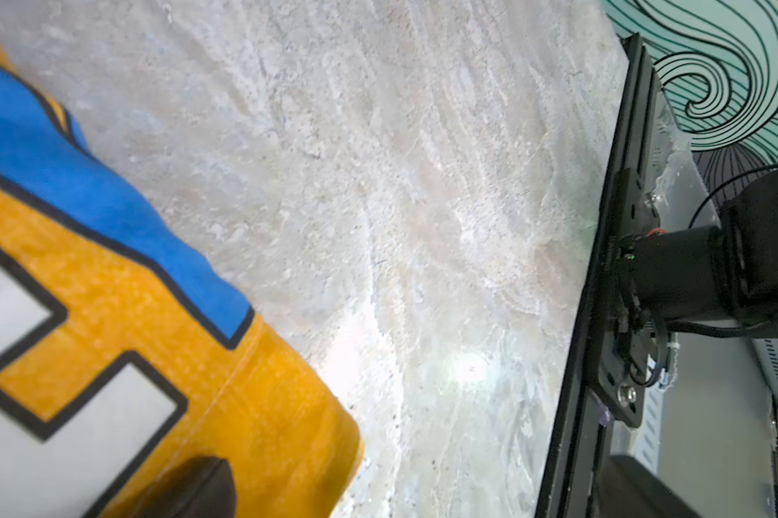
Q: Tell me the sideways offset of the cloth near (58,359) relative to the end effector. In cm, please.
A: I need to move sideways to line up with the cloth near (58,359), and the move is 6.3cm left.
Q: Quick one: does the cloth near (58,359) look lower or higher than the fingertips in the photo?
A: The cloth near (58,359) is higher in the photo.
